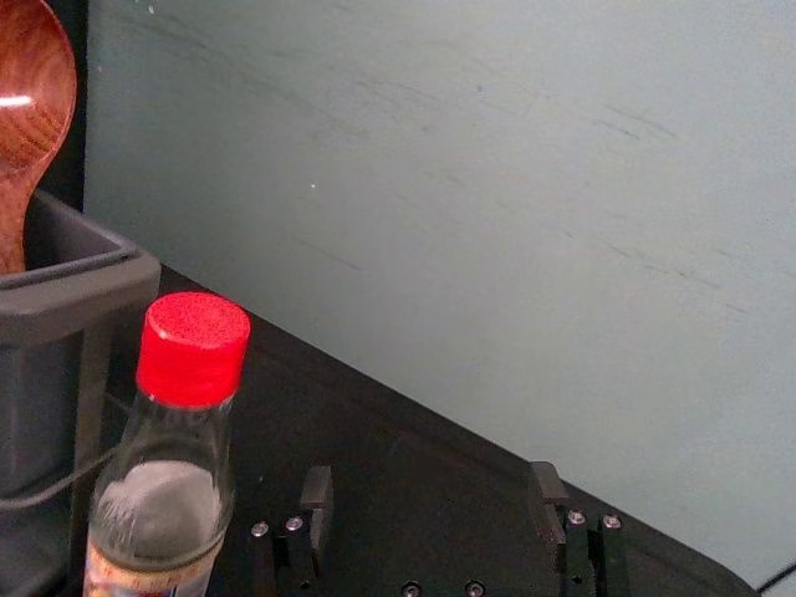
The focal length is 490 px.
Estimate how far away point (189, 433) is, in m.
0.145
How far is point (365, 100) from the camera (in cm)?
65.5
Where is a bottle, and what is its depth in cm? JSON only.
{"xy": [162, 503], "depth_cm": 15.4}
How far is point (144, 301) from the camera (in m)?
0.172
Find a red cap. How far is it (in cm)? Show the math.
Position in the image: (194, 336)
Opposite edges: (183, 406), (203, 292)
Apparent span = sqrt((203 - 183)**2 + (406 - 292)**2) = 116 px
Real span ~ 3.4 cm
Depth = focal length * real span / apparent span = 490 * 3.4 / 116 = 14.4 cm
